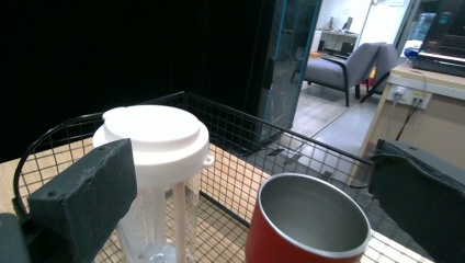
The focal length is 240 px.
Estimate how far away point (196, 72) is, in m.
1.449
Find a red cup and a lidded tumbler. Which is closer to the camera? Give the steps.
Red cup: at (307, 230), depth ≈ 22.8 cm
Lidded tumbler: at (156, 164), depth ≈ 15.0 cm
Comparison: 15.0 < 22.8
Answer: lidded tumbler
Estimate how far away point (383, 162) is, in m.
0.080
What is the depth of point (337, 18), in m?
4.346
